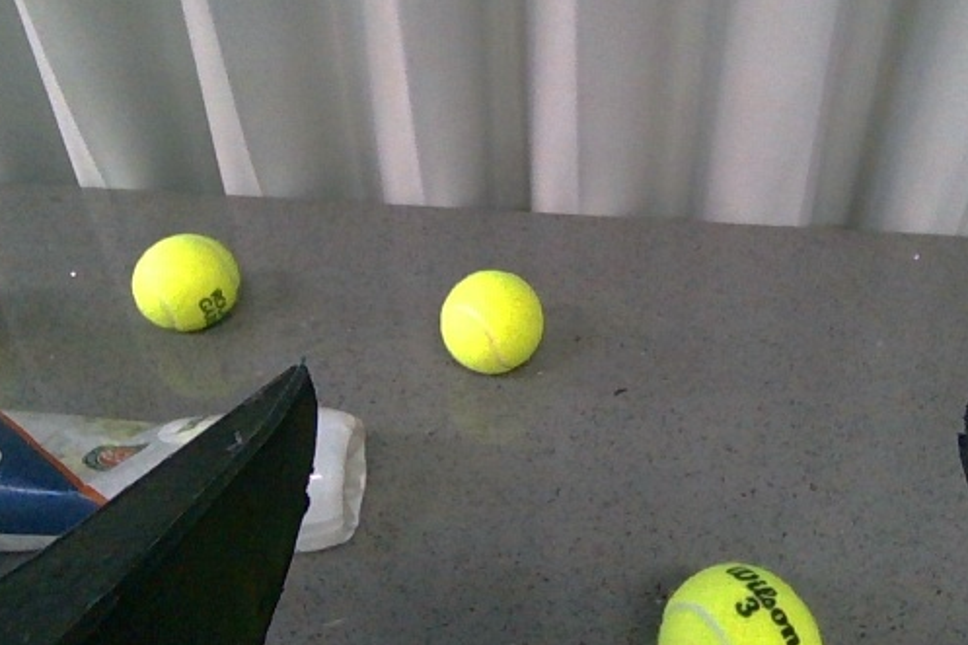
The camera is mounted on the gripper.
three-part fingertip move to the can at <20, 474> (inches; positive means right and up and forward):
[-10.3, -8.3, 6.8]
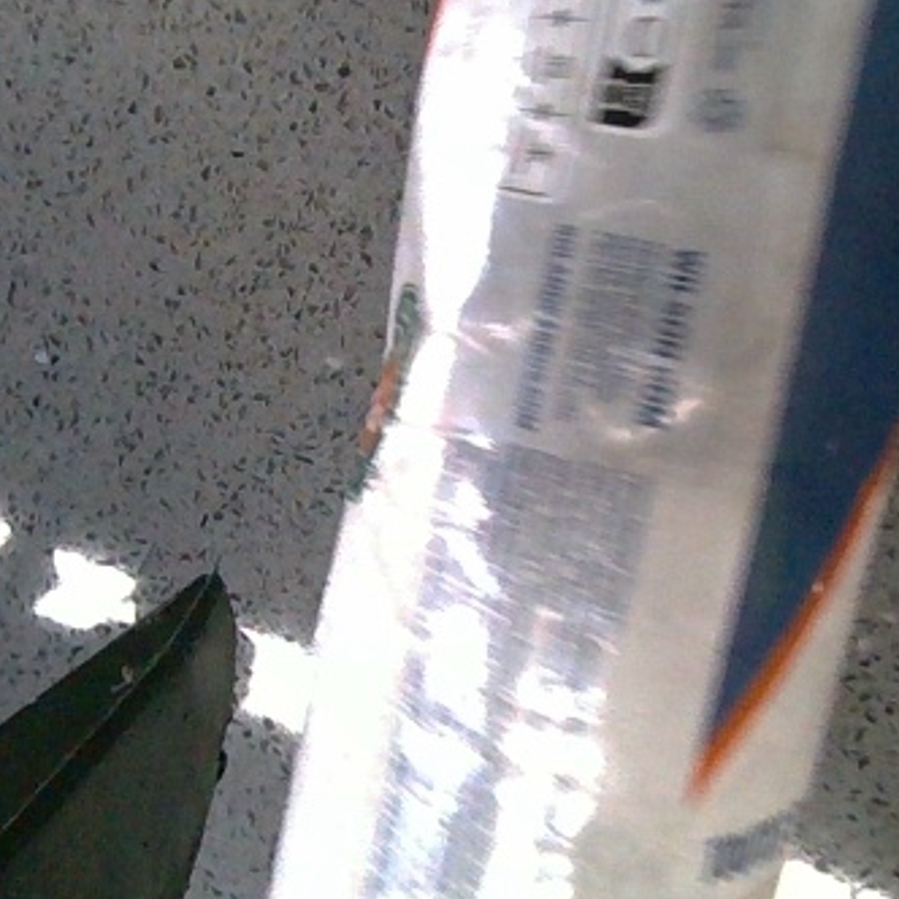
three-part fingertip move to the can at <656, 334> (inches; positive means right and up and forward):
[0.0, 0.9, 0.6]
